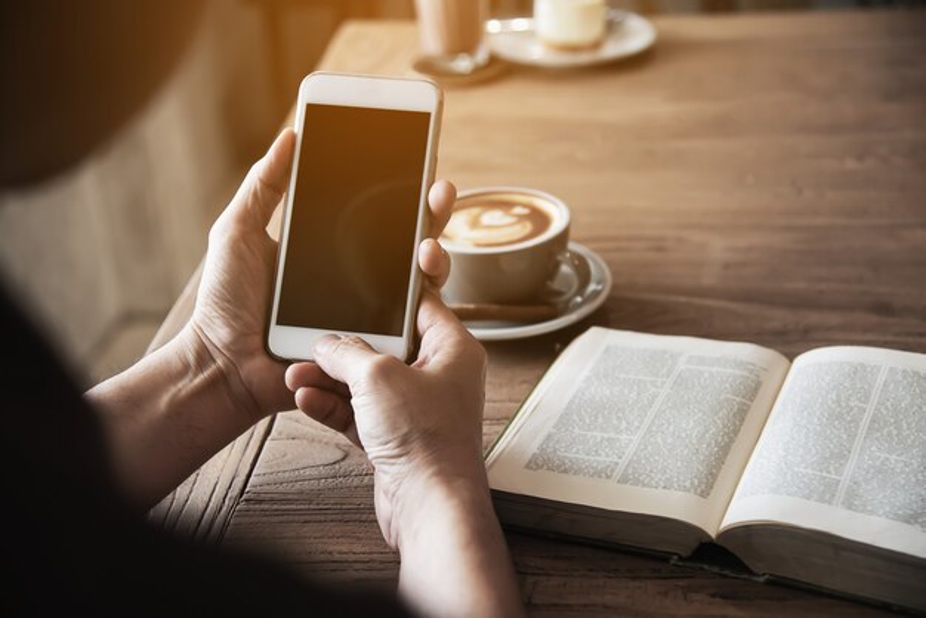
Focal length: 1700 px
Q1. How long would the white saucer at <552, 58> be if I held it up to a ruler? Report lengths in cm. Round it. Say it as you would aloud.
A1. sixteen centimetres

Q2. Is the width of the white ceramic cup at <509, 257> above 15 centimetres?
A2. nope

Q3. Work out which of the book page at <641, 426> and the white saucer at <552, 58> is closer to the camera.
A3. the book page

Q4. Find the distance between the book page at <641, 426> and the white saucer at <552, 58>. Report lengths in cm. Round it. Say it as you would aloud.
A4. sixty-eight centimetres

